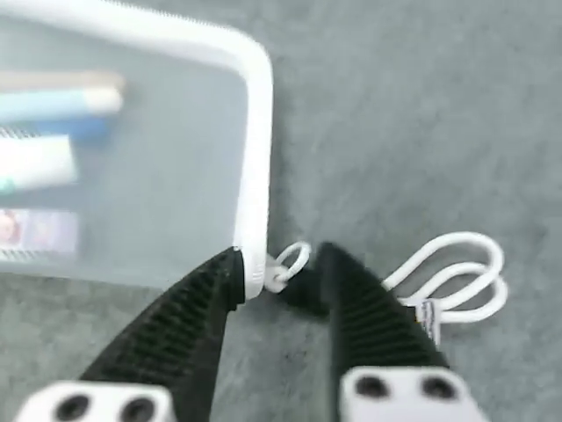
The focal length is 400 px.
The picture puts point (161,223) at a depth of 172 millimeters.
The picture puts point (279,34) at a depth of 215 millimeters.
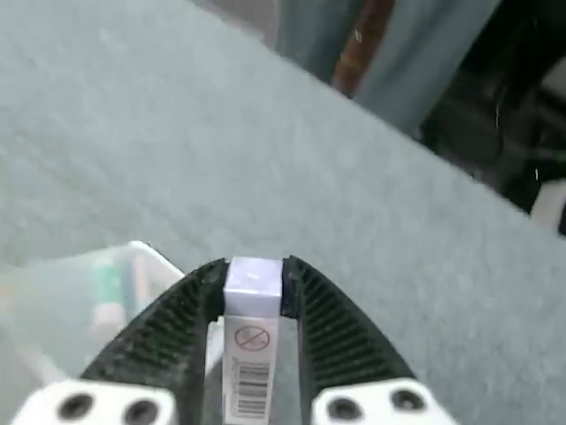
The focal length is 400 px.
The picture puts the small white block @ (252,359) at a depth of 134 millimeters.
The picture puts point (41,78) at a depth of 439 millimeters.
